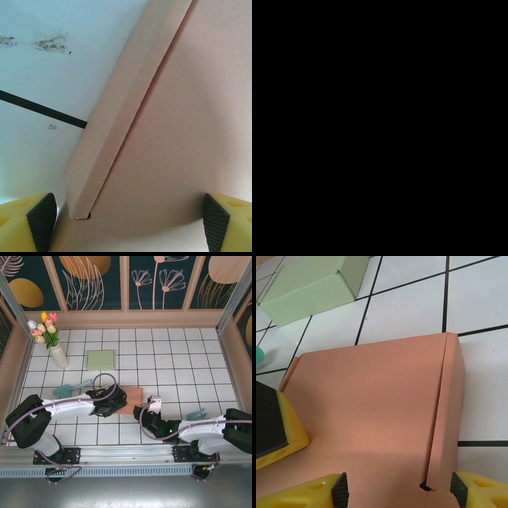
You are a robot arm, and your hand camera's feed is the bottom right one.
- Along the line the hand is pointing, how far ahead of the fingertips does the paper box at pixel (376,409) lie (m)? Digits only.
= 0.06
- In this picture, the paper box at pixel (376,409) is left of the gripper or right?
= left
